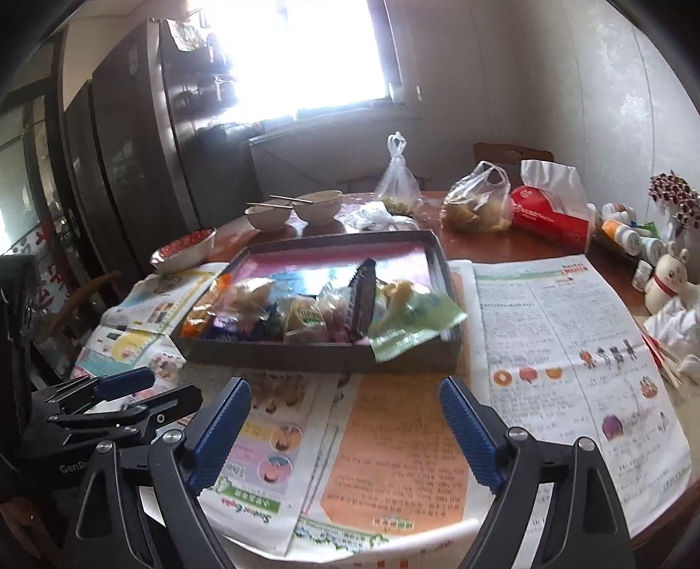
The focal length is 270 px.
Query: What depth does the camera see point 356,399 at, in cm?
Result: Estimated at 21.7cm.
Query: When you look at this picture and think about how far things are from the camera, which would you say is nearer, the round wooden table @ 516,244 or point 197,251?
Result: The nearer one is the round wooden table @ 516,244.
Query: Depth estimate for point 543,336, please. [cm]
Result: The camera is 22.9cm from point 543,336.
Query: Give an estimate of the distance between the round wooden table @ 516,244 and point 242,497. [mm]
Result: Around 508mm.
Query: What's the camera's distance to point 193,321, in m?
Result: That's 0.260m.
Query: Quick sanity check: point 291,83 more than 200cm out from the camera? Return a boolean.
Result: false
